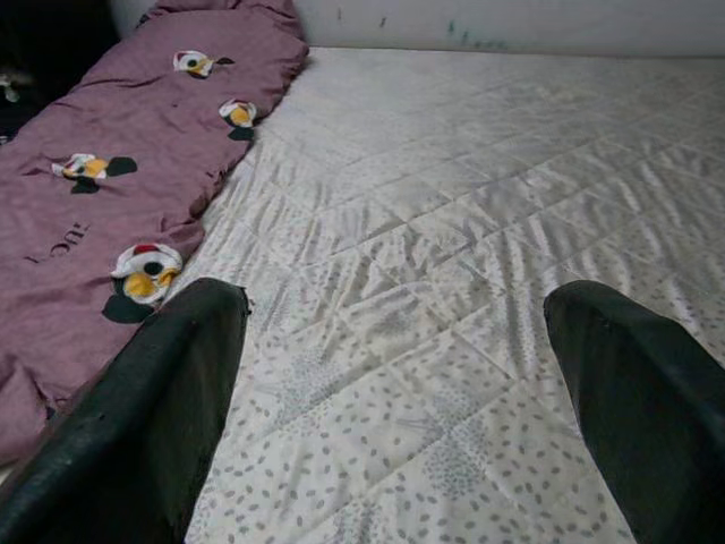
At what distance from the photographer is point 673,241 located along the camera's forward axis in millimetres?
638

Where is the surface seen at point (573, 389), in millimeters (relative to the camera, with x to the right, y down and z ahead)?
(43, 25, 94)

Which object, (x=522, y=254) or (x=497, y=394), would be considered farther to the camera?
(x=522, y=254)

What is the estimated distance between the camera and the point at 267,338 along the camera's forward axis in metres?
0.529

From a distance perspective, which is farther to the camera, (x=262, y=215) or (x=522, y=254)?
(x=262, y=215)

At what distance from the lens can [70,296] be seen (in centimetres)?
55.3

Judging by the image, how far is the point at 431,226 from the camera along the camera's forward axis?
675mm

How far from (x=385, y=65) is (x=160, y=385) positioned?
1236 mm

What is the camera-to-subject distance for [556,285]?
1.895 feet

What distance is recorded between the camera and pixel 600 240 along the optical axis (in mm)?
643

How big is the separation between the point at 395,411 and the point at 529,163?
541 millimetres

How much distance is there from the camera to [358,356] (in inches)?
19.91

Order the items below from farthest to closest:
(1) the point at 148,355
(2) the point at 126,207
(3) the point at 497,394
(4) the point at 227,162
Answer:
1. (4) the point at 227,162
2. (2) the point at 126,207
3. (3) the point at 497,394
4. (1) the point at 148,355

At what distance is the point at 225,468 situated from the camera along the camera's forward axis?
1.373 feet

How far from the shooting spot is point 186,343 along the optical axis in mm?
71

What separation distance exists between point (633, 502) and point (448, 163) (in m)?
0.774

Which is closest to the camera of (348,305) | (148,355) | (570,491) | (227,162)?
(148,355)

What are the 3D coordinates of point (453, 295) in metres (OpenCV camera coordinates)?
(0.114, 0.034, 0.569)

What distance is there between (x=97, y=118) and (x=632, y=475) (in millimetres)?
1078

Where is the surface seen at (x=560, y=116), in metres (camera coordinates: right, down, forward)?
(0.408, -0.309, 0.943)

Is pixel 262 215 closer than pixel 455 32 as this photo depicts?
Yes

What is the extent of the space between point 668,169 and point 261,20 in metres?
0.974

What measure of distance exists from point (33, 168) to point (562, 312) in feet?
3.096
